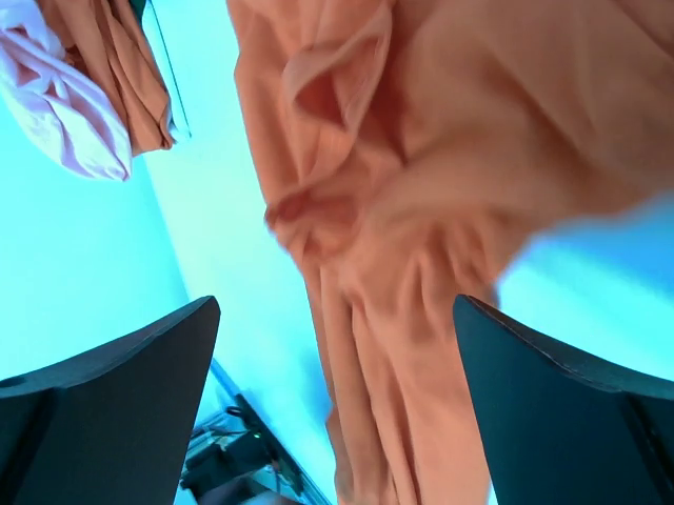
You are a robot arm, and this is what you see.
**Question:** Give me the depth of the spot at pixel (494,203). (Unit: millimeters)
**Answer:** 159 mm

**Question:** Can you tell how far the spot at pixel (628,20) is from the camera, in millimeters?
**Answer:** 110 mm

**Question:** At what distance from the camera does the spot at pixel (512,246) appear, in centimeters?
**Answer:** 16.3 cm

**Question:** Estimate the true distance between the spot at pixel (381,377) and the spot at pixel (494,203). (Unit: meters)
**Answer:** 0.149 m

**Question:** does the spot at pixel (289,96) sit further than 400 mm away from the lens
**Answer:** no

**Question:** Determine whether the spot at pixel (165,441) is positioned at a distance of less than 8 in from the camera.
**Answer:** yes

